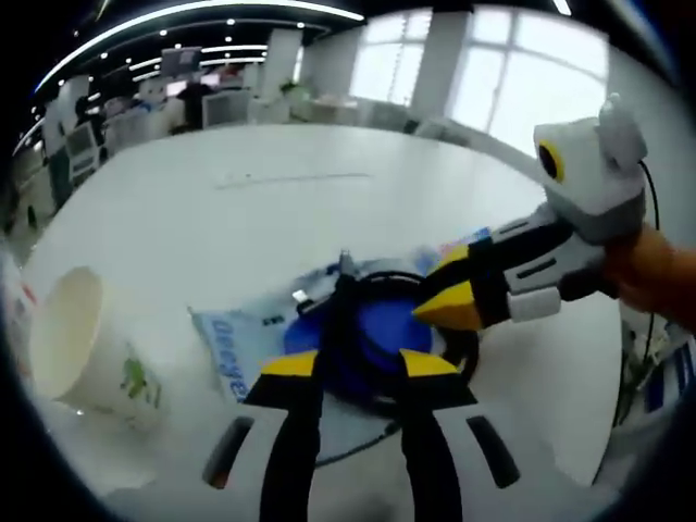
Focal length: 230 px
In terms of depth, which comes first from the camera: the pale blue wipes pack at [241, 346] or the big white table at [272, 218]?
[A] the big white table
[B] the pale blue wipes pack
B
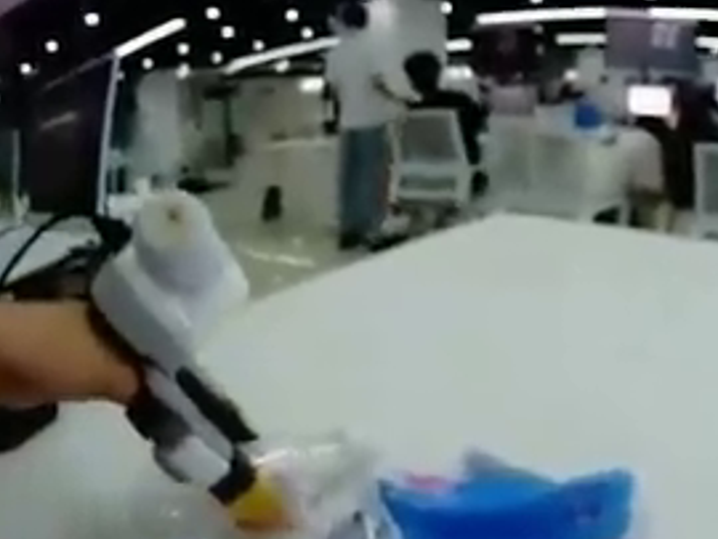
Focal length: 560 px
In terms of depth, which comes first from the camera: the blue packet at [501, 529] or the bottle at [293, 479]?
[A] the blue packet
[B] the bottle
A
